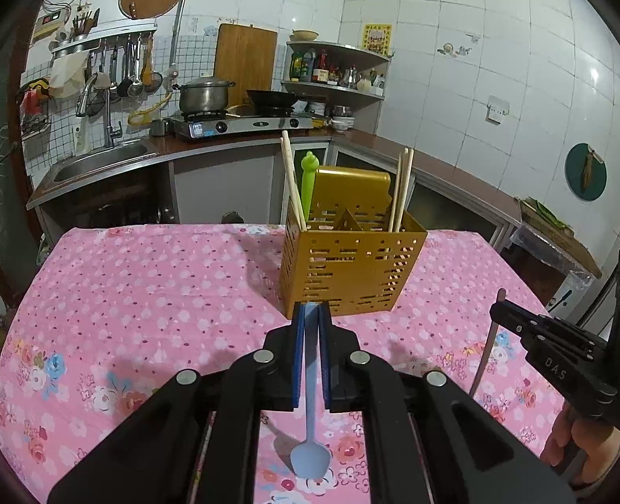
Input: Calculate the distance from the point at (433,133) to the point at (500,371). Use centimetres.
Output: 160.5 centimetres.
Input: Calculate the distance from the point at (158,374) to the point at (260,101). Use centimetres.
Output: 135.3 centimetres.
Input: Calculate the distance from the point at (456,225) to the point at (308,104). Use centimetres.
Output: 134.0 centimetres.
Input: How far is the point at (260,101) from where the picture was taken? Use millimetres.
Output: 1157 millimetres.
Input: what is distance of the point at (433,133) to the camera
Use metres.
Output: 1.388 metres.
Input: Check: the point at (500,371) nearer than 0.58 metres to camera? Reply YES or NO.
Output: YES.
